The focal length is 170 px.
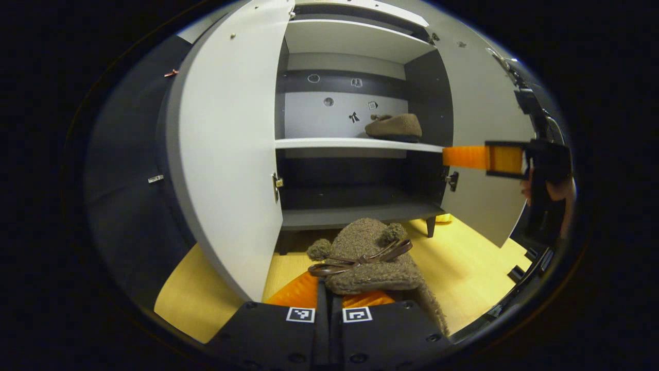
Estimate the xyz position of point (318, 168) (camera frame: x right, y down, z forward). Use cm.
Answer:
(-3.5, -7.8, 59.3)

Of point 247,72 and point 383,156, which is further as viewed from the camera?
point 383,156

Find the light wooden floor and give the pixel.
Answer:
[463, 268]

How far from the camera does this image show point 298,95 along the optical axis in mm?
507

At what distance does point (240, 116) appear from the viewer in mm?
146

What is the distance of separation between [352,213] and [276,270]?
0.255 metres

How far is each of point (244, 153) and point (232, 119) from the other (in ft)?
0.162

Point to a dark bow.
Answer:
(368, 257)

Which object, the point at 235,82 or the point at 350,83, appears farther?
the point at 350,83

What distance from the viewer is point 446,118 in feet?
1.159

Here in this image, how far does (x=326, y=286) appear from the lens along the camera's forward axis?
90 mm

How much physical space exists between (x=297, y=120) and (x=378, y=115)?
30.6cm

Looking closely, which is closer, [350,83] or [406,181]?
[350,83]

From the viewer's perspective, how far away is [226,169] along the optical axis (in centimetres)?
12.8

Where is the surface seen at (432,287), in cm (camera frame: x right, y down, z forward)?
(24.3, 26.7, 25.8)

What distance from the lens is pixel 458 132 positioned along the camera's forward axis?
316mm

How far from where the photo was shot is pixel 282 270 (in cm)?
34.6

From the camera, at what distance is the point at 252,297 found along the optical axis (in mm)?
135

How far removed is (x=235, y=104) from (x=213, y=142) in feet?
0.195
